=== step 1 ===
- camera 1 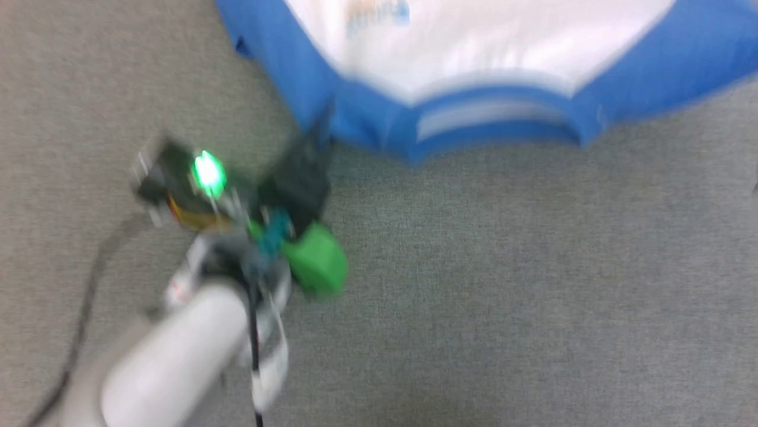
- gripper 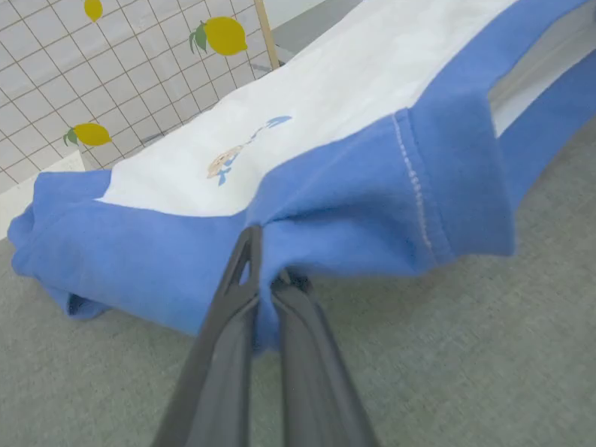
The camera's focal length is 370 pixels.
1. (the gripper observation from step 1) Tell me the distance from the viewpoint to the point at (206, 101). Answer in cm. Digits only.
79.2
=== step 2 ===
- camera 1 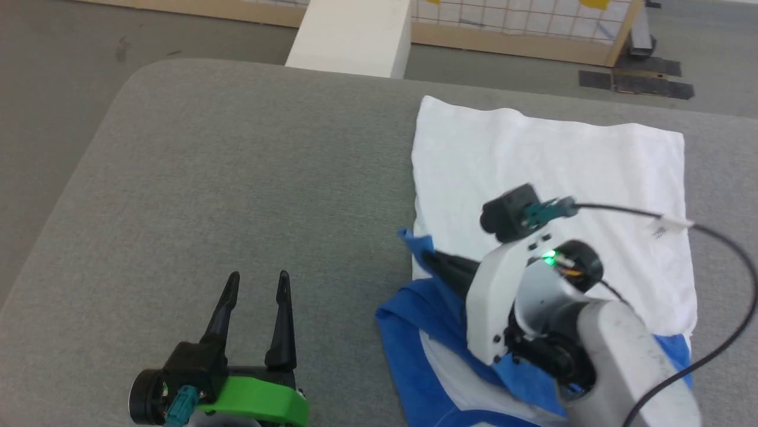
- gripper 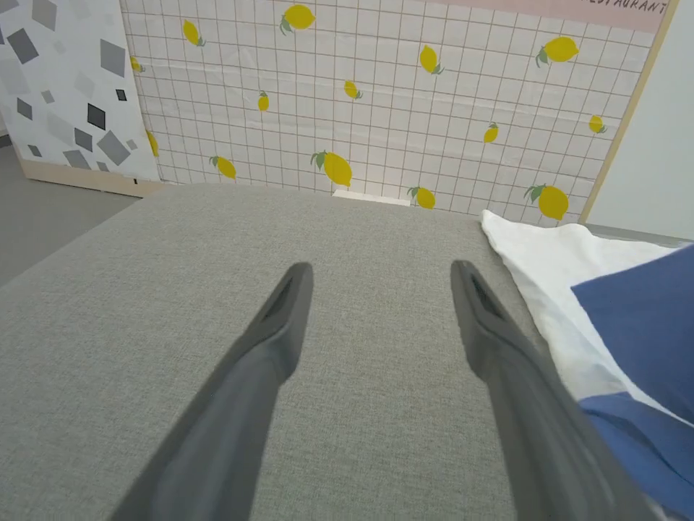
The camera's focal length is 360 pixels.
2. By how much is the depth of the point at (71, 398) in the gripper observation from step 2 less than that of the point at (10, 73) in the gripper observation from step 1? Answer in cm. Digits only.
31.0
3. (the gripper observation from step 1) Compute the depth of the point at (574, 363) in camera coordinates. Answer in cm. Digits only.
13.7
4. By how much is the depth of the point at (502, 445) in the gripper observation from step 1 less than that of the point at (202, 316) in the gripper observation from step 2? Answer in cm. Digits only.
16.4
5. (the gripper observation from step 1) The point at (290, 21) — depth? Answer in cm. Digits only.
100.9
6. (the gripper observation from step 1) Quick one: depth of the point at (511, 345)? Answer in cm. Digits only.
14.3
